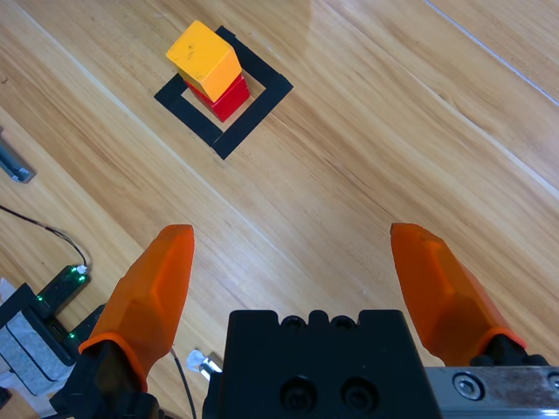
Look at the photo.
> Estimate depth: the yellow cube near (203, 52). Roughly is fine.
~27 cm.
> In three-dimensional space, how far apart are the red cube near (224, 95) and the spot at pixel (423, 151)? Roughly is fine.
~19 cm.
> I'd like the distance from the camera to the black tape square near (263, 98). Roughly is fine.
~34 cm.
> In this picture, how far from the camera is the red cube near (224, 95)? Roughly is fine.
~31 cm.
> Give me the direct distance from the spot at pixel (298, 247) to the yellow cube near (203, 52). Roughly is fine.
~19 cm.
